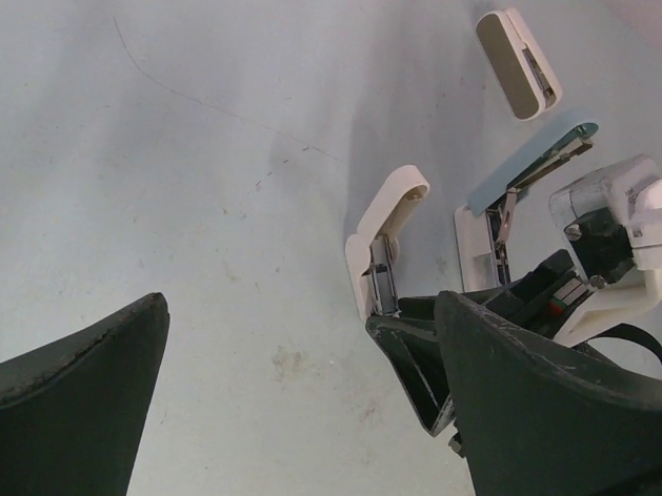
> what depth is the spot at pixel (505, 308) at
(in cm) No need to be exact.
about 21 centimetres
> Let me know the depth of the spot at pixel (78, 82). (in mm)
about 241 millimetres
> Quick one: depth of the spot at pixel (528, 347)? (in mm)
about 97 millimetres
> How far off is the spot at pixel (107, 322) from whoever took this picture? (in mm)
about 111 millimetres
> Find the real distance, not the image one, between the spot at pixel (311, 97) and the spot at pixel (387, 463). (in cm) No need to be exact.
about 25 centimetres
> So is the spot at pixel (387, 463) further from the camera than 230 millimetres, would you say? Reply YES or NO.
YES
